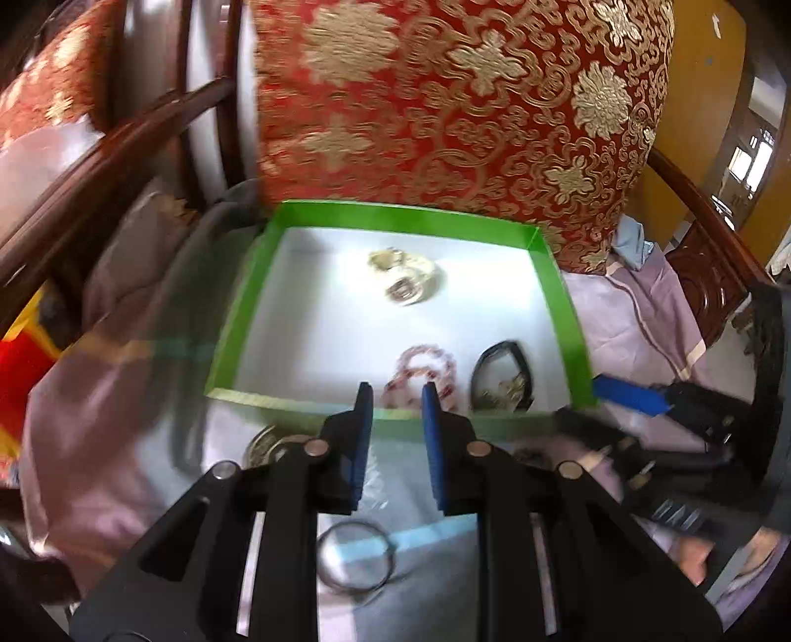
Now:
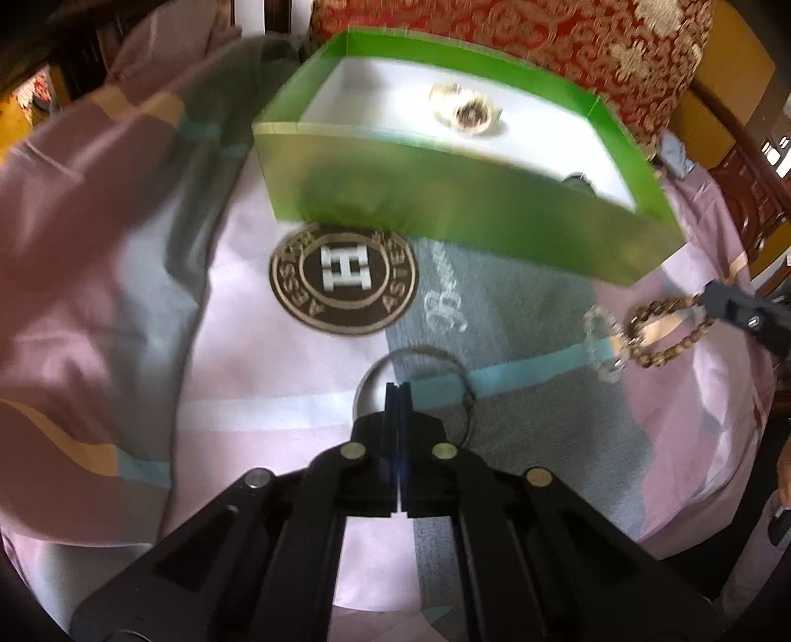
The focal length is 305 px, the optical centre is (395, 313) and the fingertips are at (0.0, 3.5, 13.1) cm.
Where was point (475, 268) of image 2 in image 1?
[396, 458]
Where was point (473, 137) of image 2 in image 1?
[408, 307]
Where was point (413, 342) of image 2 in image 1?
[346, 518]
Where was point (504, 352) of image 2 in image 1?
[415, 520]
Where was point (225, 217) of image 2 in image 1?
[207, 421]
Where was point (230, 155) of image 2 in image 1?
[201, 360]
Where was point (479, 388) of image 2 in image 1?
[398, 544]
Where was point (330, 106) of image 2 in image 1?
[281, 285]
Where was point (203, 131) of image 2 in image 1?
[175, 347]
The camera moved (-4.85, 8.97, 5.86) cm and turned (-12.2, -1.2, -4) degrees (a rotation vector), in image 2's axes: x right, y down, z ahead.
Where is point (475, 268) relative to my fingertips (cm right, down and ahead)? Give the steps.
In image 1: (396, 458)
Lens distortion: too large to triangulate
Depth ≈ 17.7 cm
Right of the camera ≈ 4.8 cm
Down from the camera ≈ -2.7 cm
From the fingertips = (right, down, depth) − fingertips = (4.8, -2.7, 17.7) − (0.0, 3.5, 13.1) = (4.8, -6.2, 4.6) cm
Between the fingers? no
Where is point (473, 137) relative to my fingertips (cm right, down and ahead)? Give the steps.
In image 1: (408, 307)
Lens distortion: too large to triangulate
Depth ≈ 23.4 cm
Right of the camera ≈ 7.0 cm
Down from the camera ≈ -15.8 cm
From the fingertips = (right, down, depth) − fingertips = (7.0, -15.8, 23.4) − (0.0, 3.5, 13.1) = (7.0, -19.3, 10.3) cm
Between the fingers? no
